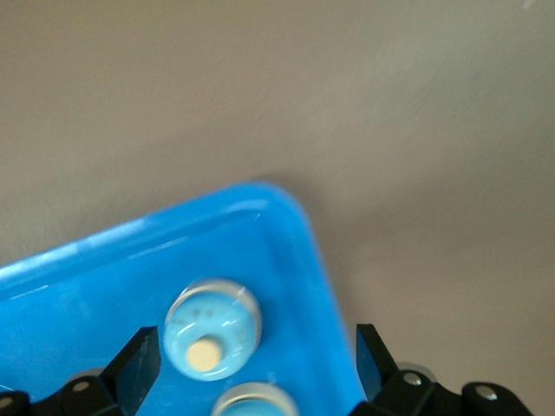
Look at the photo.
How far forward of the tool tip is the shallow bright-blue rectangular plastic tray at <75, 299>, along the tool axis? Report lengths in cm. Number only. 7.2
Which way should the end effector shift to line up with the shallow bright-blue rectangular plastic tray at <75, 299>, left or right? left
